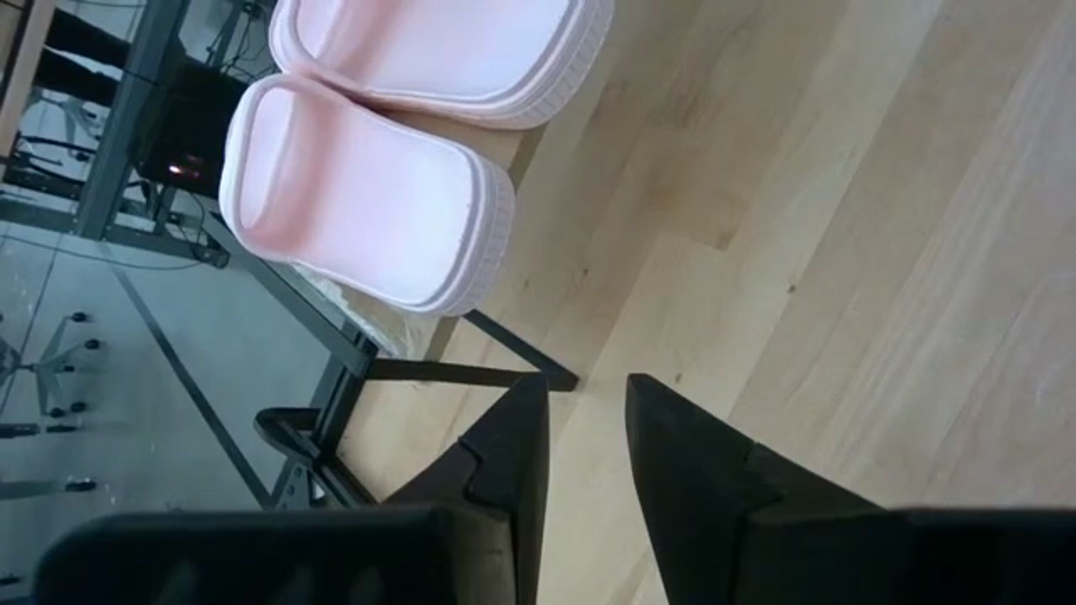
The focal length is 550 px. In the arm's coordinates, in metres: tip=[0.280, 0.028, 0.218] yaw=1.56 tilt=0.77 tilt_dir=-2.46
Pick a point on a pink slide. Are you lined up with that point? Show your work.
Pink slide: pixel (360, 199)
Going straight down, the gripper lands at: (784, 415)
Gap right in the picture ≈ -0.159 m
Gap up in the picture ≈ 0.105 m
Picture right, in the arm's axes = (cos(yaw), sin(yaw)) = (cos(1.56), sin(1.56)) = (0.011, 1.000)
Picture up, in the arm's axes = (-sin(yaw), cos(yaw)) = (-1.000, 0.011)
Move = gap right · picture right + gap up · picture up = -0.159 · (0.011, 1.000) + 0.105 · (-1.000, 0.011) = (-0.107, -0.158) m
New position = tip + move = (0.280, 0.028) + (-0.107, -0.158) = (0.173, -0.130) m
Length of the move = √((-0.107)² + (-0.158)²) = 0.191 m
Lined up (within 0.02 m)? 0.191 ≥ 0.02, so no
